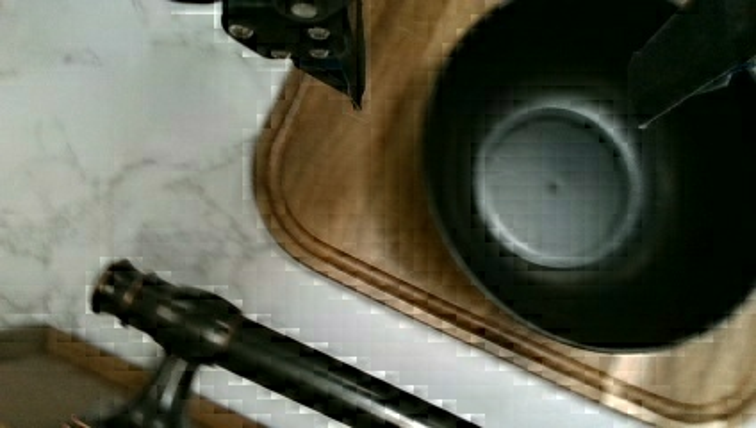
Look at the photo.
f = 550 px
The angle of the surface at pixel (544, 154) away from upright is 86°.
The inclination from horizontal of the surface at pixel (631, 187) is 21°.
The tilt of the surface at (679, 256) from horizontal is 62°.
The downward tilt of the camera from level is 81°.
